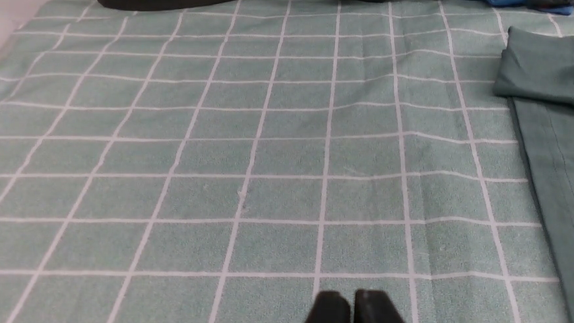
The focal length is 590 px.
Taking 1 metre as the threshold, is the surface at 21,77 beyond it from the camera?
No
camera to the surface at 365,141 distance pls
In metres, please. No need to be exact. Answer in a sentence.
The surface at 365,141 sits about 0.39 metres away.
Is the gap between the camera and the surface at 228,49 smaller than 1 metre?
Yes
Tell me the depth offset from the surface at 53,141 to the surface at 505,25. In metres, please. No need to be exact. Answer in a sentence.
My estimate is 0.10 metres.
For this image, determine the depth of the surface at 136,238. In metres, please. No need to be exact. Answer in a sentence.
The depth is 0.33 metres.
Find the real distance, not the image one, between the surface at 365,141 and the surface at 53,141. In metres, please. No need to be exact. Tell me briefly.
0.21 metres or so.
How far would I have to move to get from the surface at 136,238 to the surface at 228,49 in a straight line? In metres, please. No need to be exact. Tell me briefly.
roughly 0.22 metres
